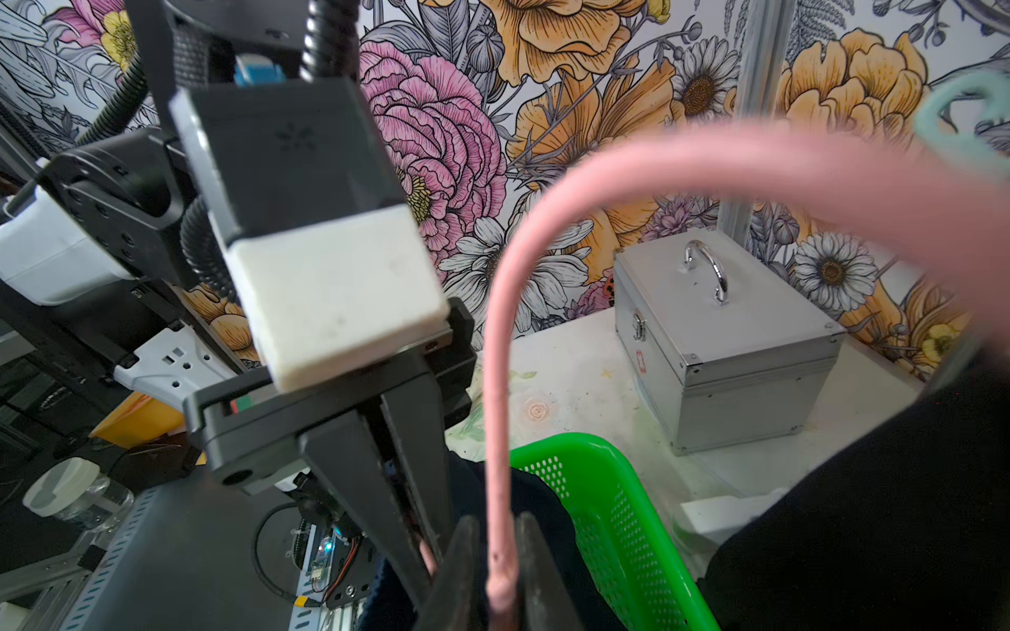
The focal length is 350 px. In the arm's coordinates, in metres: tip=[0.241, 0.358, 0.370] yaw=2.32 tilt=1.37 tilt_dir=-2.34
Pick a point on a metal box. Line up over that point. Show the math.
Metal box: pixel (731, 345)
Going straight down, the gripper lands: below the picture
Offset right in the picture ≈ 0.203 m
Offset up in the picture ≈ 0.243 m
Picture right, in the arm's axes = (cos(yaw), sin(yaw)) = (cos(2.32), sin(2.32)) = (-0.681, 0.732)
Picture up, in the arm's axes = (-sin(yaw), cos(yaw)) = (-0.732, -0.681)
Move = offset right · picture right + offset up · picture up = 0.203 · (-0.681, 0.732) + 0.243 · (-0.732, -0.681) = (-0.316, -0.017) m
Target = tip + move = (0.241, 0.358) + (-0.316, -0.017) = (-0.075, 0.341) m
Length of the move = √((-0.316)² + (-0.017)²) = 0.316 m
Lined up before the move (within 0.02 m)? 0.316 ≥ 0.02, so no
